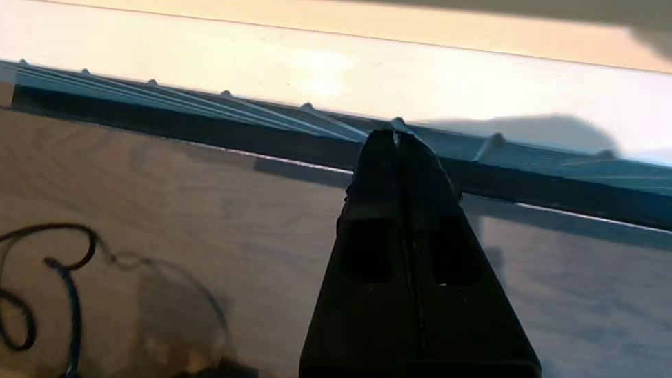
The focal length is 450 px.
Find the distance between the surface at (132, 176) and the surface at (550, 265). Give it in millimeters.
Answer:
539
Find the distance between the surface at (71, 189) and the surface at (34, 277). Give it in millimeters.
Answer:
143
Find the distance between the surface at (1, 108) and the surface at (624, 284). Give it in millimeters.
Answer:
856
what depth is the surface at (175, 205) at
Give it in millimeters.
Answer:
595
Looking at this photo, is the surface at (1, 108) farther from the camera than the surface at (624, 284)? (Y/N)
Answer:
Y
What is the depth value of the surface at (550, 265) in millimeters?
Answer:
475
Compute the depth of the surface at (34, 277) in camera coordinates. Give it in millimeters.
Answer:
659
